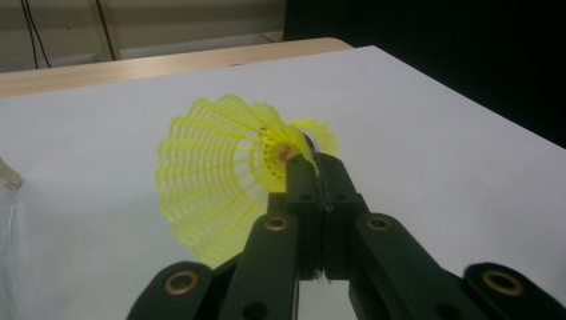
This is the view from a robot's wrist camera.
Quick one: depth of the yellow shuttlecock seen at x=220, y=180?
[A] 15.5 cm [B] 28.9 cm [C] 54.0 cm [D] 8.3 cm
A
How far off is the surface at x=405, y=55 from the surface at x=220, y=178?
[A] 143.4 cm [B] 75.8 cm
B
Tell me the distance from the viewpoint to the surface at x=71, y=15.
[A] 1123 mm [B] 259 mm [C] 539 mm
A
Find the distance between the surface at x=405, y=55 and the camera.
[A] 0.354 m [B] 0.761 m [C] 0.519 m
B
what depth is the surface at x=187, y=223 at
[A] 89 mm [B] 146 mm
B
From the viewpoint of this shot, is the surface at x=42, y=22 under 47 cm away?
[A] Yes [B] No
B
